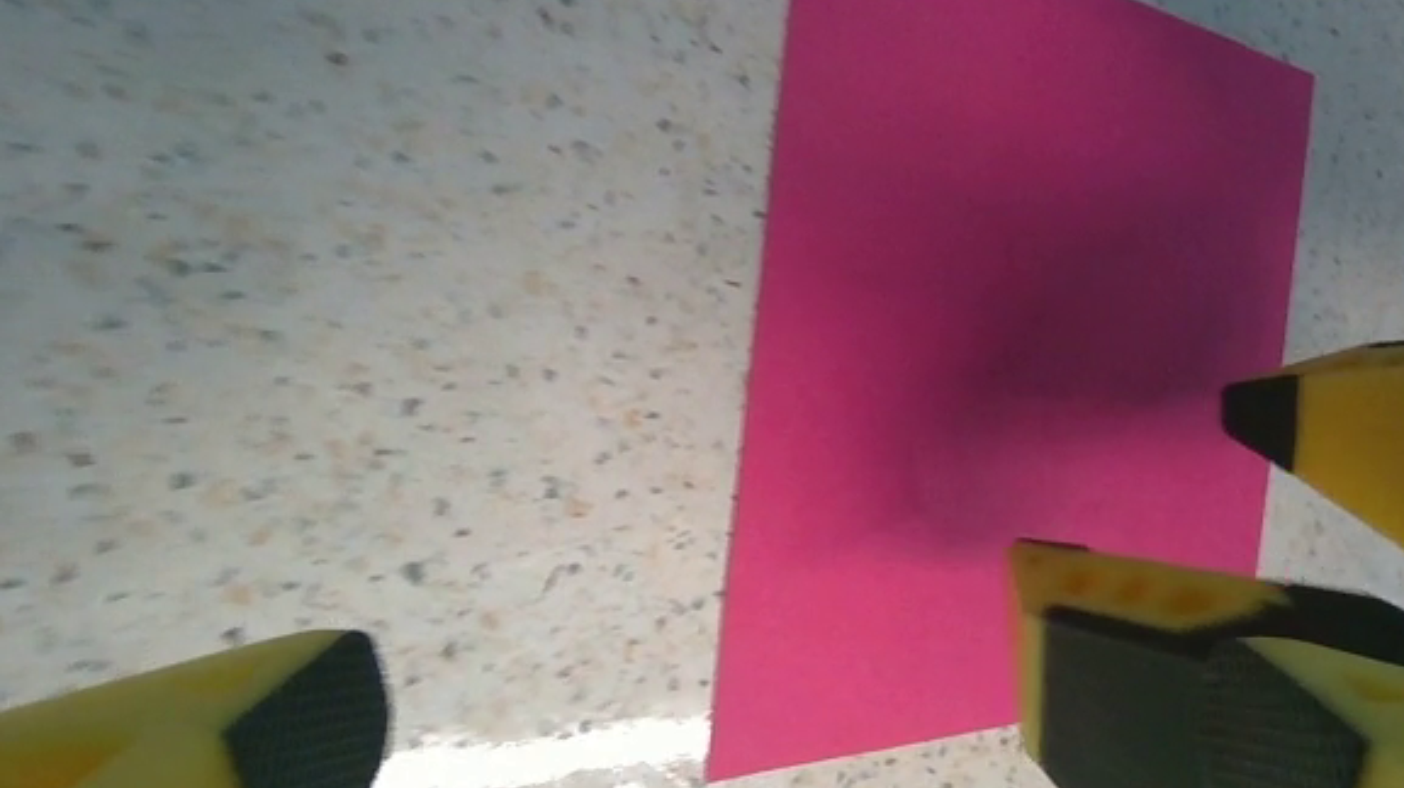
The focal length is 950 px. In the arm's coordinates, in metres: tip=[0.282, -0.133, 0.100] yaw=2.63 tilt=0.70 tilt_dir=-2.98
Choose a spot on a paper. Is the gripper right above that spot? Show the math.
Paper: at (1035, 193)
Spot straight below the gripper: (513, 495)
Offset right in the image ≈ 0.129 m
Offset up in the image ≈ 0.060 m
Image right, in the arm's axes = (cos(yaw), sin(yaw)) = (cos(2.63), sin(2.63)) = (-0.872, 0.490)
Image up, in the arm's axes = (-sin(yaw), cos(yaw)) = (-0.490, -0.872)
Move = offset right * image right + offset up * image up = 0.129 * (-0.872, 0.490) + 0.060 * (-0.490, -0.872) = (-0.142, 0.011) m
Goal = tip + move = (0.282, -0.133) + (-0.142, 0.011) = (0.140, -0.122) m
Length of the move = sqrt((-0.142)^2 + 0.011^2) = 0.142 m
Lined up (within 0.02 m)? 0.142 >= 0.02, so no
